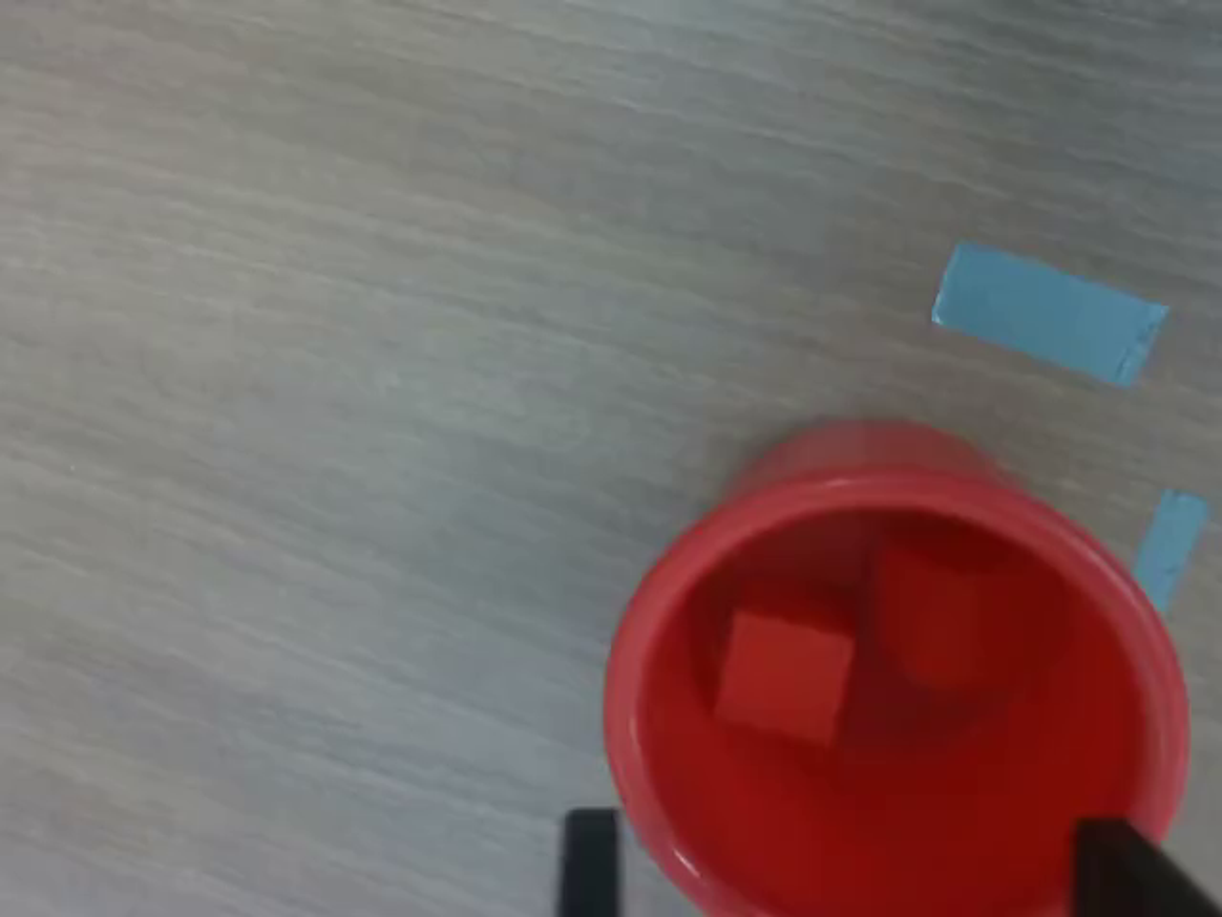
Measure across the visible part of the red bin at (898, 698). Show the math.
Real size ≈ 9.2 cm
Opposite edges: (608, 668), (1179, 668)
Size in the image = 1179 - 608 = 571 px
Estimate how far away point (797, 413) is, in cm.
25.9
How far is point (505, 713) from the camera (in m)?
0.29
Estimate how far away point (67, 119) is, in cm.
27.4
